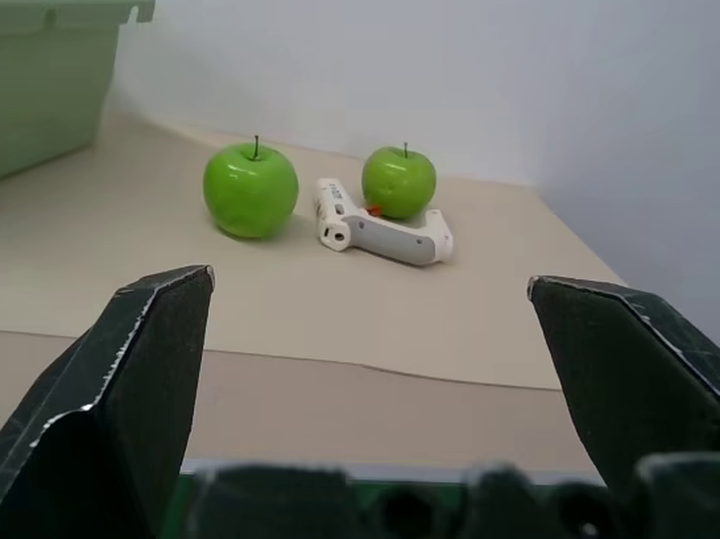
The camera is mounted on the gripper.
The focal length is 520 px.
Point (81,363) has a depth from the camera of 6.2 centimeters.
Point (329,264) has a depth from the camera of 41.1 centimeters.
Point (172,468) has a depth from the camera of 7.5 centimeters.
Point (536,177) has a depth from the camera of 68.8 centimeters.
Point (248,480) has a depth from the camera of 5.0 centimeters.
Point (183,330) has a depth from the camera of 8.5 centimeters.
